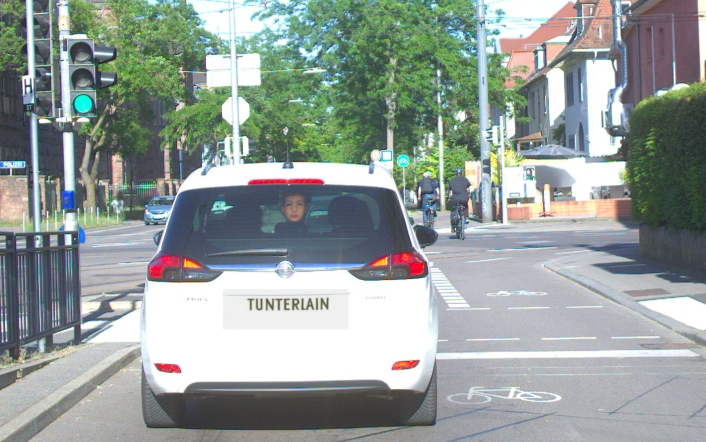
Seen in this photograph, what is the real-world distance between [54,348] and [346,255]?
5355 mm

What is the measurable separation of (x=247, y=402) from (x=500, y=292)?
1379 cm

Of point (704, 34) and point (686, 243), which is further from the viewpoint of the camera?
point (704, 34)

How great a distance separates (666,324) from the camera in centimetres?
1768

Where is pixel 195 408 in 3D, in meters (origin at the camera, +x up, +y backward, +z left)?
(-1.12, -10.30, 0.94)

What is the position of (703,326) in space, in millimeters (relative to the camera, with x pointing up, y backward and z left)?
(-1040, -17024, -3499)

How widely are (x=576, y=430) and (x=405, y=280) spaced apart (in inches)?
67.1

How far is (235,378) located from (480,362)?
17.2 feet

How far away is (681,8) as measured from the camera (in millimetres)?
58012

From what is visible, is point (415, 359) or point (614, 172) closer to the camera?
point (415, 359)

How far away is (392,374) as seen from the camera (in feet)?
31.4

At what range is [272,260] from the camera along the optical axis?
377 inches

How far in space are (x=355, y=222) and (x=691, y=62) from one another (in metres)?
48.1

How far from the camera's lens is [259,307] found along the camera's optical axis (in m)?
9.60

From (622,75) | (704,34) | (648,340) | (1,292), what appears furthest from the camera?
(622,75)

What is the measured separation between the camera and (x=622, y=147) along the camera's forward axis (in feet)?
259

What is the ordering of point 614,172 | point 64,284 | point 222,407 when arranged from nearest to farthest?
point 222,407 → point 64,284 → point 614,172

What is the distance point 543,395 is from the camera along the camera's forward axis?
12184mm

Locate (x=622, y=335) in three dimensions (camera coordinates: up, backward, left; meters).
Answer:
(-1.11, -16.69, -2.64)

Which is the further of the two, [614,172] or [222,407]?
[614,172]

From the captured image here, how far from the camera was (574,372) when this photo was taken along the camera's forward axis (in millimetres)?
13541

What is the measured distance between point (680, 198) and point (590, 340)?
960cm

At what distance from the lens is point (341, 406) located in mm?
10582
